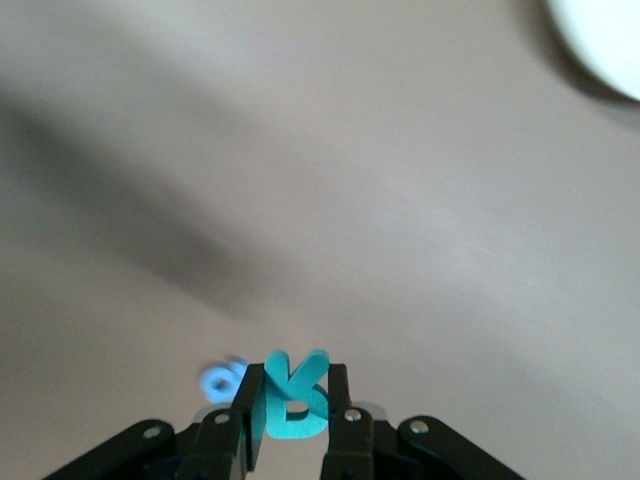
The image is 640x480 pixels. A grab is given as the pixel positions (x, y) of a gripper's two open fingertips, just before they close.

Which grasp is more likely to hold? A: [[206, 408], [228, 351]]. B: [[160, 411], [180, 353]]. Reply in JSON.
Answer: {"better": "A", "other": "misses"}

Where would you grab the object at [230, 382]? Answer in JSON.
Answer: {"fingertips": [[187, 370], [248, 392]]}

